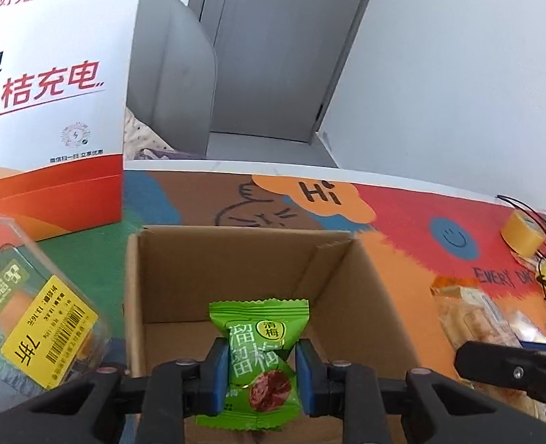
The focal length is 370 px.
[request] Tell me if the open cardboard box @ (x=238, y=275) is nearer to the camera than 0.2 m.
[reply] No.
[request] Tell me if the point at (x=133, y=272) is nearer to the camera than 0.08 m.
[reply] No.
[request] Tell me if the green plum snack packet @ (x=255, y=364) is nearer to the camera than 0.08 m.
[reply] No.
[request] Tell me if the point at (x=308, y=399) is nearer to the camera than 0.2 m.
[reply] Yes.
[request] Tell me if the point at (x=169, y=52) is nearer to the camera than 0.3 m.
[reply] No.
[request] Tell me if the point at (x=43, y=74) is nearer to the camera than 0.1 m.
[reply] No.
[request] How far is the open cardboard box @ (x=238, y=275) away from the point at (x=315, y=132)? Round it.
[reply] 1.95 m.
